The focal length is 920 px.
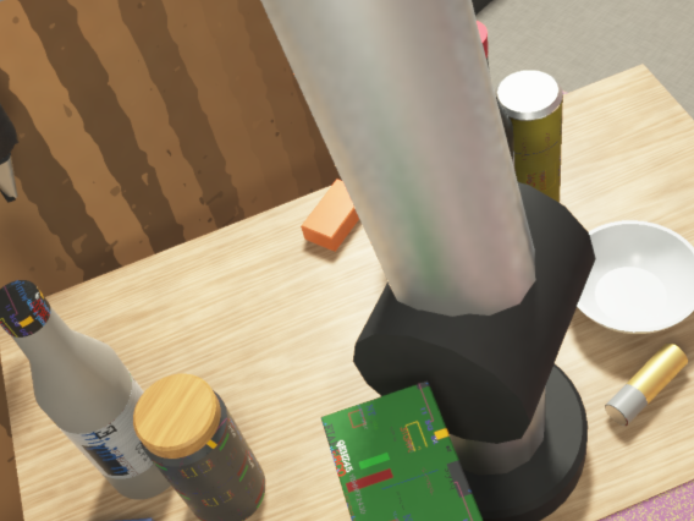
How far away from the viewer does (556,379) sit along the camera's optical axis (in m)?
0.67

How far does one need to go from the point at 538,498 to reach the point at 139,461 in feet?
0.93

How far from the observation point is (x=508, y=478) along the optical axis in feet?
2.08

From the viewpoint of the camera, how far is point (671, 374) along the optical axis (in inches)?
26.80

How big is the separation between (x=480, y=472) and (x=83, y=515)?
0.31 m

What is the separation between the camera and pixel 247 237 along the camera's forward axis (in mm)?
847

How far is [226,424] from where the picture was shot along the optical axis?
0.60m

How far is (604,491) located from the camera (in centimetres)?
65.3

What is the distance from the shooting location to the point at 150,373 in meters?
0.78

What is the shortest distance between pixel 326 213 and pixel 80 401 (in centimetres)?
30.5

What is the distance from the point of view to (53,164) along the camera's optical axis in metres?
0.97

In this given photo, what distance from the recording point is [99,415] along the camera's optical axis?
1.990 ft

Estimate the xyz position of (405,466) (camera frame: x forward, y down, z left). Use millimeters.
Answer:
(455, 102, -29)

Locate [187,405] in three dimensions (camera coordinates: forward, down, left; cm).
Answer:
(59.4, 9.3, 10.3)

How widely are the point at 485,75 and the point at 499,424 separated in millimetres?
206

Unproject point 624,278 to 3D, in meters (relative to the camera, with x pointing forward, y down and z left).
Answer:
(0.750, 0.014, -0.225)
